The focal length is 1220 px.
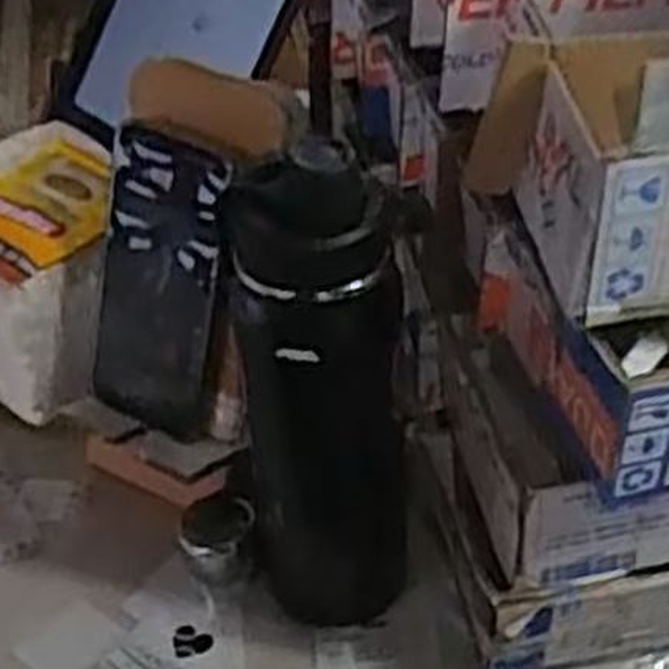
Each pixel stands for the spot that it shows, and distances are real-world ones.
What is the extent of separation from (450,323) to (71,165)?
0.291 metres

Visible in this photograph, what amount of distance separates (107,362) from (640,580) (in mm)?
482

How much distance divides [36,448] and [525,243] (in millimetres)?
375

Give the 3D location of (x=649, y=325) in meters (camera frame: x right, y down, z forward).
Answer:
(0.128, -0.004, 0.489)

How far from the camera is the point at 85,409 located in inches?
29.06

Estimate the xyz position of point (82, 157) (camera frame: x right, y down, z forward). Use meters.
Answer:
(-0.158, -0.111, 0.792)

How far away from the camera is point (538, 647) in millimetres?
612

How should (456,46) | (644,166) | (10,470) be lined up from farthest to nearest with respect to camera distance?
(10,470), (456,46), (644,166)

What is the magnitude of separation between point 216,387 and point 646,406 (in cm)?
29.1

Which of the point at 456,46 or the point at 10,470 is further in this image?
the point at 10,470

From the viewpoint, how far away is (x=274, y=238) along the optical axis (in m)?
0.512

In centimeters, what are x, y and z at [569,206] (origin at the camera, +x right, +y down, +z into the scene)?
(9.1, -5.0, 47.3)

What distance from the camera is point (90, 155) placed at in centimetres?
79.2

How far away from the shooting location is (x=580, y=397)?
1.724ft

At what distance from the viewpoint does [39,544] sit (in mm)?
733

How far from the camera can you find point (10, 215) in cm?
75.1

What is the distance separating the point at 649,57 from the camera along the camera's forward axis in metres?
0.492

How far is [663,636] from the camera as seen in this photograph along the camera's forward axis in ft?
2.073

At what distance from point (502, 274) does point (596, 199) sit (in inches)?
5.46

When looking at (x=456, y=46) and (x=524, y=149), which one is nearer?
(x=524, y=149)

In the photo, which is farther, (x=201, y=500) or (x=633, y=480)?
(x=201, y=500)

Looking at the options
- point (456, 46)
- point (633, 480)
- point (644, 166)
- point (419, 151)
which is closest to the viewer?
point (644, 166)

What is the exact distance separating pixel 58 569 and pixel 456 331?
27.4cm
